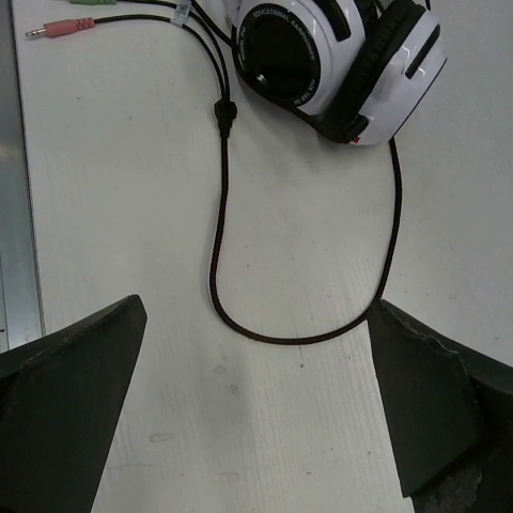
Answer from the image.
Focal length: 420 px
The lateral move that lines the hand up with the padded earcup near (x=402, y=15) is 0.082 meters right.
